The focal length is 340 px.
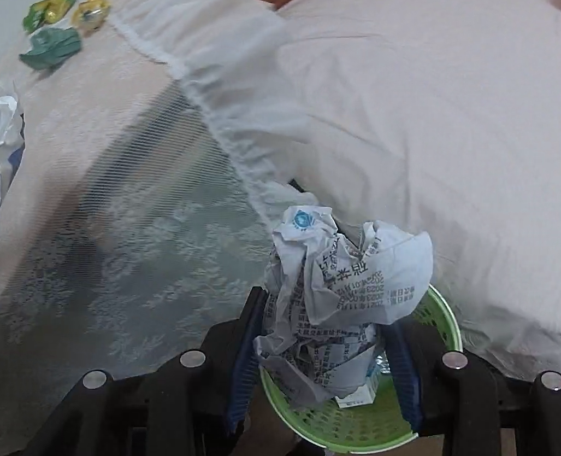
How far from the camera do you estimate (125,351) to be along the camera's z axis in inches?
14.95

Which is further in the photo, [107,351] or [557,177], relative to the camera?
[557,177]

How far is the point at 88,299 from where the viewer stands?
0.947 ft

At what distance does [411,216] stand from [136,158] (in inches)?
15.74

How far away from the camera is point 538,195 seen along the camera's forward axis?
436 mm

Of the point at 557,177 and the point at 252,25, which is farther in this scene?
the point at 557,177

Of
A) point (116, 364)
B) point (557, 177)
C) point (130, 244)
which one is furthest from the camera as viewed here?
point (557, 177)

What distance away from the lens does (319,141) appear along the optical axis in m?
0.560

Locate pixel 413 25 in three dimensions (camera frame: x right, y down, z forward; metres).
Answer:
(0.284, -0.449, 0.606)

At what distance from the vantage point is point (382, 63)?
581 millimetres

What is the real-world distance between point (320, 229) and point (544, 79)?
0.752 meters

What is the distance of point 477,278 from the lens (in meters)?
0.438

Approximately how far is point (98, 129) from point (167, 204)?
3.58 inches

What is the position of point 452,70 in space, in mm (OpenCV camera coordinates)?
(332, -310, 548)

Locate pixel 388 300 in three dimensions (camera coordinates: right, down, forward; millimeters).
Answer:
(28, 19, 84)

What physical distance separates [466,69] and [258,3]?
515mm

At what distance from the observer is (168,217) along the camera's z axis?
297 millimetres

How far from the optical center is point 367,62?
23.12 inches

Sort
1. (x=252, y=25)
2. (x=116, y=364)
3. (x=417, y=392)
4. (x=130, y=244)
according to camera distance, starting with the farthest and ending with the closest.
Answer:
(x=116, y=364), (x=130, y=244), (x=252, y=25), (x=417, y=392)

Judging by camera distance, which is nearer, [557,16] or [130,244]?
[130,244]

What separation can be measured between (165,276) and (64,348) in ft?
0.483

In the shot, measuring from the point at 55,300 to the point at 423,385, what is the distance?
30.7cm

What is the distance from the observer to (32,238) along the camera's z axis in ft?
0.690
